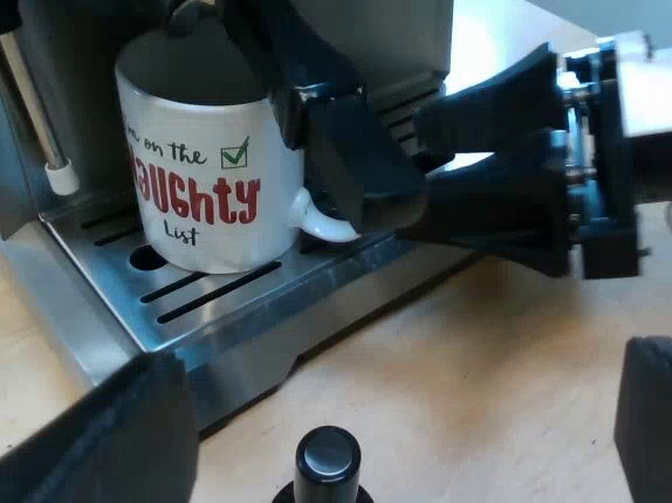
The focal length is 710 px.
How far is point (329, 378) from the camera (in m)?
0.373
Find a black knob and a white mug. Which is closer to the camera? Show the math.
Black knob: pixel (329, 453), depth ≈ 26.5 cm
White mug: pixel (225, 204), depth ≈ 31.3 cm
Comparison: 26.5 < 31.3
Answer: black knob
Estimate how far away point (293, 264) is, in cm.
35.2
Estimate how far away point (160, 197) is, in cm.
31.6
